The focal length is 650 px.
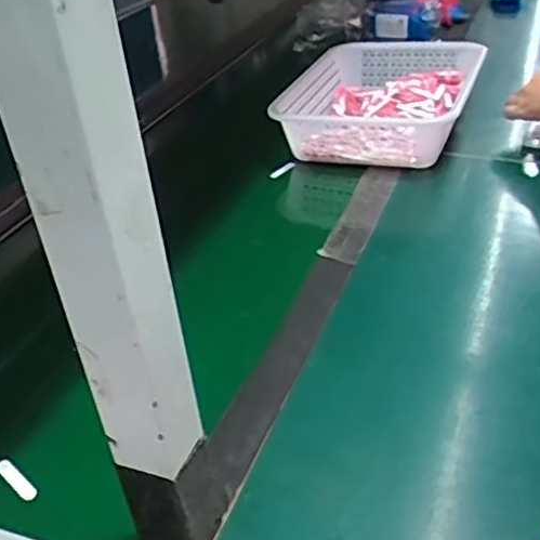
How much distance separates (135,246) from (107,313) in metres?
0.036

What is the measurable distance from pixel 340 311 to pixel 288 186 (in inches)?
14.67

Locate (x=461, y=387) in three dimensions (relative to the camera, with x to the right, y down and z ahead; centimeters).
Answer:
(16.6, 10.2, 55.9)

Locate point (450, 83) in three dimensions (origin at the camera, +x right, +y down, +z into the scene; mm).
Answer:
(309, -318, 1113)

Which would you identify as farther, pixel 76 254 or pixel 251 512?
pixel 251 512

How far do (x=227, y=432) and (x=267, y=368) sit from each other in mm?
86

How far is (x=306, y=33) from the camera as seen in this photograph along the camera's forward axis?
1557mm

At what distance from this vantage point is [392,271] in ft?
2.455

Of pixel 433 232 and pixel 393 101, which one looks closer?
pixel 433 232

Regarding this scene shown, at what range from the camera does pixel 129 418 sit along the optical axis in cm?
35.7

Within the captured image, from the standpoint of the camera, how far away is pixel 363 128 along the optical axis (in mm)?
908

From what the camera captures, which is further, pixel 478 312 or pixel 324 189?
pixel 324 189

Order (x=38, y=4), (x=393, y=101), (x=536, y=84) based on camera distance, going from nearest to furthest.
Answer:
(x=38, y=4), (x=536, y=84), (x=393, y=101)

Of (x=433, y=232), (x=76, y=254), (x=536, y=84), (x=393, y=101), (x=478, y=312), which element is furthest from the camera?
(x=393, y=101)

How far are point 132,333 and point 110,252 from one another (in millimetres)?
47

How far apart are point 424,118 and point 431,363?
0.561 m

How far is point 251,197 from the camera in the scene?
101.1 cm

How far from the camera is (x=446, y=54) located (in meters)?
1.149

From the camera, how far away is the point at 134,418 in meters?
0.356

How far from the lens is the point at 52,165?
0.902ft

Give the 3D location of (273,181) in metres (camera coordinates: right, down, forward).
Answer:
(0.005, -0.133, 0.974)

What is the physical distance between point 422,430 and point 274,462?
124 millimetres

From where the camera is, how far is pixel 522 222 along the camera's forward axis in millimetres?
795
